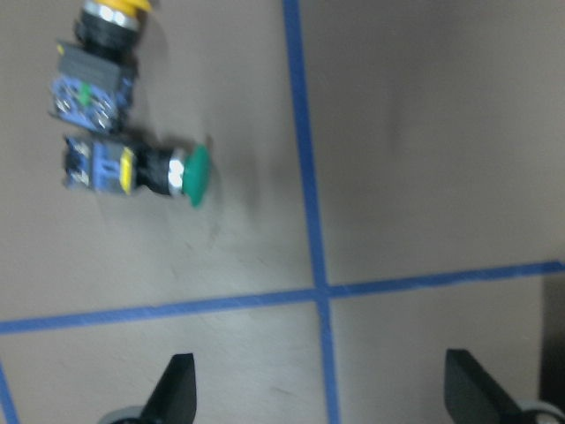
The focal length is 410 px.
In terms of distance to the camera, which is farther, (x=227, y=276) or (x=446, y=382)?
(x=227, y=276)

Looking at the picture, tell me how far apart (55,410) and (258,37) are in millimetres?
305

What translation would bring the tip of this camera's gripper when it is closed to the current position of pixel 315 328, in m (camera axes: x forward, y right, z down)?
(0.140, 0.010, 0.027)

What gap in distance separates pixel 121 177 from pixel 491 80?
9.42 inches

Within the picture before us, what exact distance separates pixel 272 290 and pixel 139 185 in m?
0.12

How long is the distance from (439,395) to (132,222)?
264 mm

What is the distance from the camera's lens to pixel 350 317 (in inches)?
11.81

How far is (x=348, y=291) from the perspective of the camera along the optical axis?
0.29 metres

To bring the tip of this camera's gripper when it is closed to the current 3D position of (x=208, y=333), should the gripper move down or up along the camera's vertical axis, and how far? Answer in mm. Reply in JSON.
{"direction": "down", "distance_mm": 30}

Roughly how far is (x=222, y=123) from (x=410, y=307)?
18.7 centimetres

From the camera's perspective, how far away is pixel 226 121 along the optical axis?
26.4cm

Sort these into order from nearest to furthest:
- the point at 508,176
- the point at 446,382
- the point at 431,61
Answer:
the point at 446,382
the point at 431,61
the point at 508,176

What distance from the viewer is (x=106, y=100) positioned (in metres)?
0.23

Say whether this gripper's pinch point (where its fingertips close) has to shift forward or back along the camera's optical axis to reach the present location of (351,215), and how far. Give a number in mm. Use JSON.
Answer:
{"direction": "forward", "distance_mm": 122}

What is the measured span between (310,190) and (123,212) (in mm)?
127

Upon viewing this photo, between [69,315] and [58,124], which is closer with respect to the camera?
[58,124]

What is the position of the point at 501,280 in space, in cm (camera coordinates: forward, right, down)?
(29.8, 15.8, 4.9)

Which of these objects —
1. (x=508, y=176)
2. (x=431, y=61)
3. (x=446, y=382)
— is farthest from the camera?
(x=508, y=176)

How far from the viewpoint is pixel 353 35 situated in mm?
255

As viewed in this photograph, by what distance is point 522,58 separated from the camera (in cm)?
26.3

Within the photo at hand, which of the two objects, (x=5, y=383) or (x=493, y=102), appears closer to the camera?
(x=493, y=102)

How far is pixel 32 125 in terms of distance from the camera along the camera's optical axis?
0.852ft

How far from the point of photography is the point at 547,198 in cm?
28.6

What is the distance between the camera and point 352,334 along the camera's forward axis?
303 millimetres

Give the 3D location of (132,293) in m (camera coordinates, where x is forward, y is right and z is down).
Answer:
(0.288, -0.107, 0.056)

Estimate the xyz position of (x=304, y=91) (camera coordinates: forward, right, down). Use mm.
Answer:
(261, 12, -78)

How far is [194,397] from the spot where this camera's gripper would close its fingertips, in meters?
0.05
